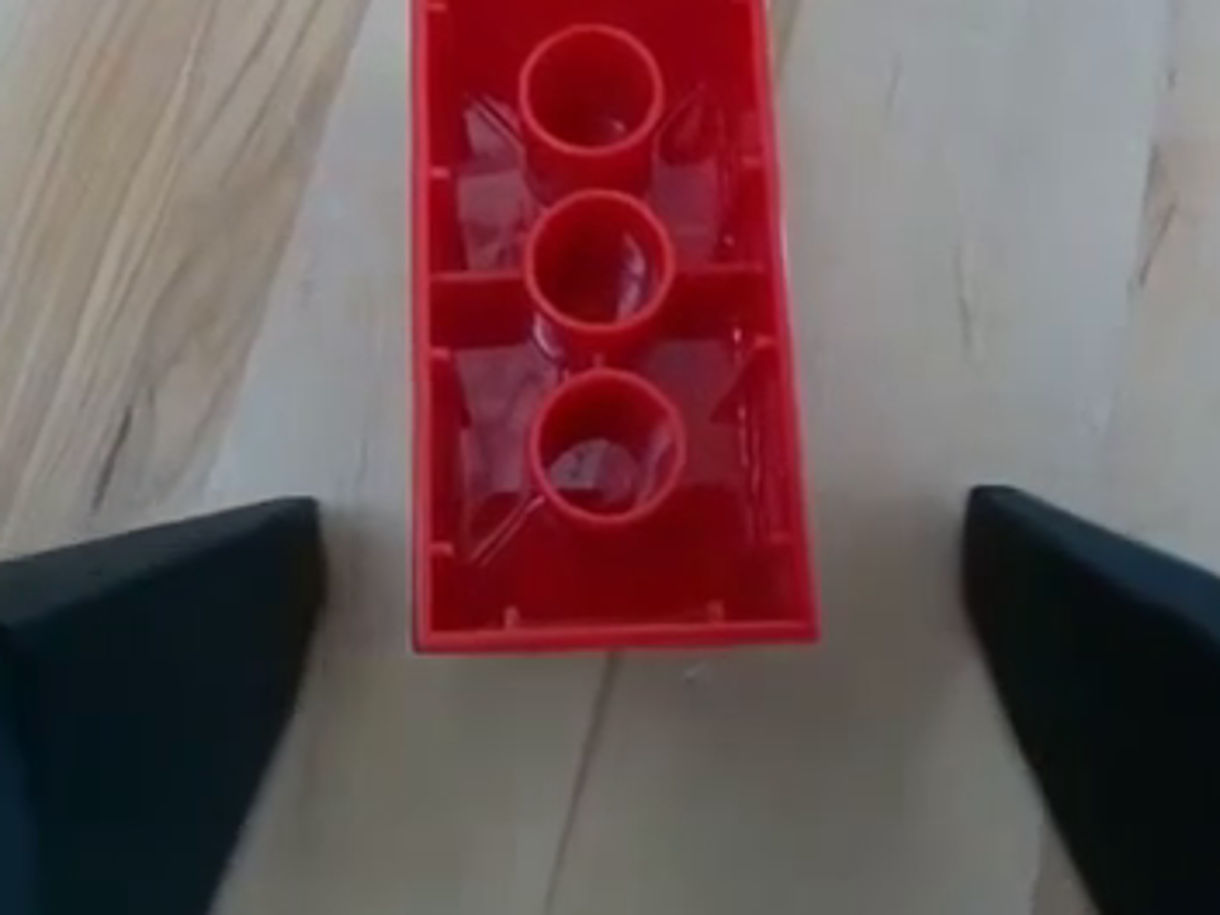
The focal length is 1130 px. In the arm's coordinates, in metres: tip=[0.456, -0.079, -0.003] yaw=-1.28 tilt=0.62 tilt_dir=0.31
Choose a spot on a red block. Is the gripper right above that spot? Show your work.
Red block: pixel (601, 285)
Where the gripper would land: (631, 544)
Gap right in the picture ≈ -0.003 m
Gap up in the picture ≈ 0.021 m
Picture right, in the arm's axes = (cos(yaw), sin(yaw)) = (cos(-1.28), sin(-1.28)) = (0.287, -0.958)
Picture up, in the arm's axes = (-sin(yaw), cos(yaw)) = (0.958, 0.287)
Move = gap right * picture right + gap up * picture up = -0.003 * (0.287, -0.958) + 0.021 * (0.958, 0.287) = (0.019, 0.009) m
New position = tip + move = (0.456, -0.079) + (0.019, 0.009) = (0.475, -0.070) m
Length of the move = sqrt(0.019^2 + 0.009^2) = 0.021 m
Lined up (within 0.02 m)? 0.021 >= 0.02, so no
